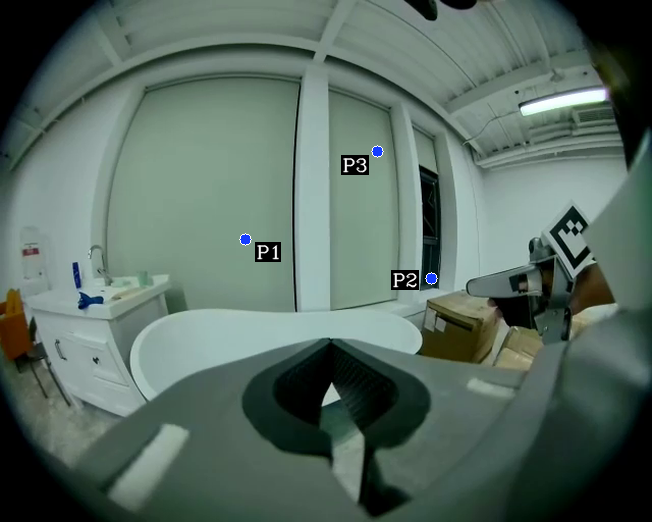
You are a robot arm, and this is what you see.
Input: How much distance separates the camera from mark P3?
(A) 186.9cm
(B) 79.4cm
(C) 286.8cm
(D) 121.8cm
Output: D
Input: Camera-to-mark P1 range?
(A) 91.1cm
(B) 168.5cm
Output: A
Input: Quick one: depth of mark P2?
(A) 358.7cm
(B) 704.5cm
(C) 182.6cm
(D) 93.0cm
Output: C
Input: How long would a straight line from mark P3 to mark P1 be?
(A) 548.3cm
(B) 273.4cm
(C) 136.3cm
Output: C
